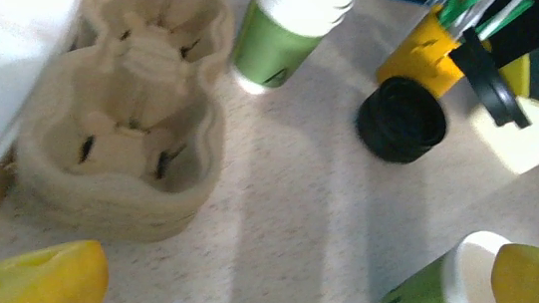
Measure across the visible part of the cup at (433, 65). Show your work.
Real size ≈ 8.3 cm
Edge pixels: (404, 40), (454, 83)
Apparent size = √((454 − 404)² + (83 − 40)²) = 66 px
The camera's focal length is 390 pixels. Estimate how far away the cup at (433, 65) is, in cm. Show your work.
Depth = focal length × real size ÷ apparent size = 390 × 8.3 ÷ 66 = 49.0 cm
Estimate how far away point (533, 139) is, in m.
0.53
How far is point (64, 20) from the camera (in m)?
0.30
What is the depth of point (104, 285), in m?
0.10
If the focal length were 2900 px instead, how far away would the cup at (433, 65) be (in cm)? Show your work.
Depth = focal length × real size ÷ apparent size = 2900 × 8.3 ÷ 66 = 364.7 cm
